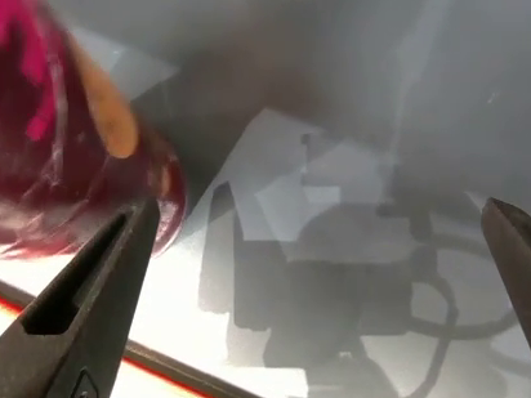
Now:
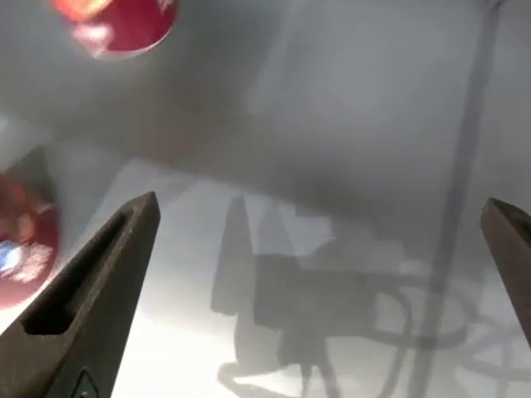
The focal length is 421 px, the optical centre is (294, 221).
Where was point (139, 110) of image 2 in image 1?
[274, 50]
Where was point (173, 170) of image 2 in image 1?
[311, 125]
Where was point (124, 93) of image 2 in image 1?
[257, 29]
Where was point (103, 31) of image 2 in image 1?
out of view
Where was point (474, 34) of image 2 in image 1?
out of view
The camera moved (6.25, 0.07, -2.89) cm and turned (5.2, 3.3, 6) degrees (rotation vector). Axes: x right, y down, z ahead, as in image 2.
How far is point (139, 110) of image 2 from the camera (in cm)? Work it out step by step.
In image 1: (274, 50)
Lens distortion: small
Without the rotation = (274, 50) rotated by (-5.2, -3.3, -6) degrees = (235, 96)
Parallax in x = 235 - 139 = 96 px
Pixels from centre = 235 - 294 = -59 px
Depth = (focal length * move right - pixels from centre * move ahead) / parallax = (421 * 6.25 - (-59) * (-2.89)) / 96 = (2631.25 - 170.51) / 96 = 2460.74 / 96 = 25.6 cm
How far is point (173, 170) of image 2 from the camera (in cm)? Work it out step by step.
In image 1: (311, 125)
Lens distortion: small
Without the rotation = (311, 125) rotated by (-5.2, -3.3, -6) degrees = (279, 164)
Parallax in x = 279 - 173 = 106 px
Pixels from centre = 279 - 294 = -15 px
Depth = (focal length * move right - pixels from centre * move ahead) / parallax = (421 * 6.25 - (-15) * (-2.89)) / 106 = (2631.25 - 43.35) / 106 = 2587.9 / 106 = 24.4 cm
